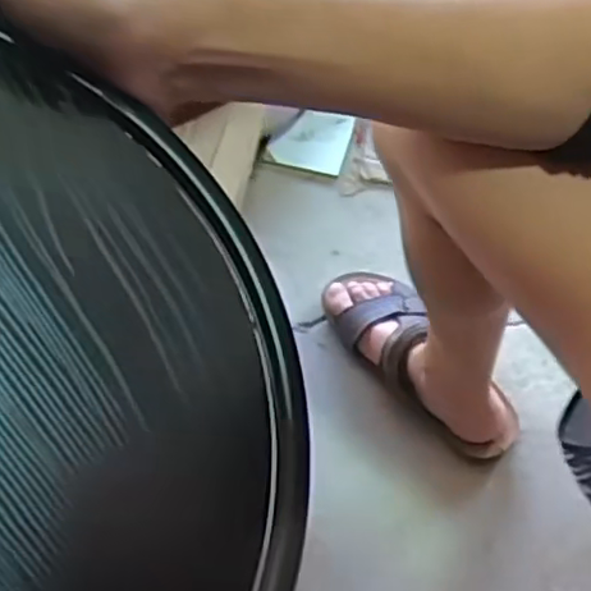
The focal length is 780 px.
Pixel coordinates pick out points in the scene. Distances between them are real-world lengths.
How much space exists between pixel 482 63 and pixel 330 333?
0.624 meters

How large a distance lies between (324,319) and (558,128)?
62.6 cm

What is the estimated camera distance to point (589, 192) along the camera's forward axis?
39.7cm

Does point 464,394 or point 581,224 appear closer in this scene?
point 581,224

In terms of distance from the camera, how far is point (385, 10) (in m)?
0.357

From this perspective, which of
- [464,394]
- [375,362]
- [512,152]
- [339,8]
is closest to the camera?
[339,8]

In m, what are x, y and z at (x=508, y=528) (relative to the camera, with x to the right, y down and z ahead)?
(0.234, 0.254, 0.849)

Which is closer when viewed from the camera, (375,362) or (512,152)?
(512,152)

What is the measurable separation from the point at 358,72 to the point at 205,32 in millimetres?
73

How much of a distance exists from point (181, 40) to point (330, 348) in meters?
0.621

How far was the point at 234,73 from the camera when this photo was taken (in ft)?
1.237

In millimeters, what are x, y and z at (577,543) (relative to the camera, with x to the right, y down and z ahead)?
(305, 267, 829)

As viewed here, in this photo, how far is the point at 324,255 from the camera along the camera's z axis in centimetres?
101.8

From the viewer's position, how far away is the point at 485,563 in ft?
2.770

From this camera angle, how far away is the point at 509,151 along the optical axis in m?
0.394

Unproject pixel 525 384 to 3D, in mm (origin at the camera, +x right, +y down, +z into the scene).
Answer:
(276, 106, 916)

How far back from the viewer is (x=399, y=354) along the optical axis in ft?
2.862

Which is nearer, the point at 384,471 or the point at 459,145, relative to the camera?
the point at 459,145

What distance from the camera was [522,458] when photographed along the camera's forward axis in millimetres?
865

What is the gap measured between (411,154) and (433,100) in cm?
5.8

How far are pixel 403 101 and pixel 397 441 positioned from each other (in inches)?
22.36

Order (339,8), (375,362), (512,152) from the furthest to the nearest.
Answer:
(375,362)
(512,152)
(339,8)

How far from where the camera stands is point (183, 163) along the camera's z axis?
0.389 metres
